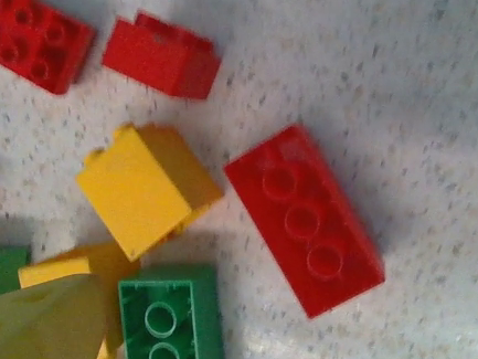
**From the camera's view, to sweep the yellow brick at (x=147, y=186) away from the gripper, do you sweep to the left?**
Yes.

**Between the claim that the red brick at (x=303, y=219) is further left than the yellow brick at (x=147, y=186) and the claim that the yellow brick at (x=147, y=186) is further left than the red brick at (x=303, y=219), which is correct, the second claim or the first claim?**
The second claim.

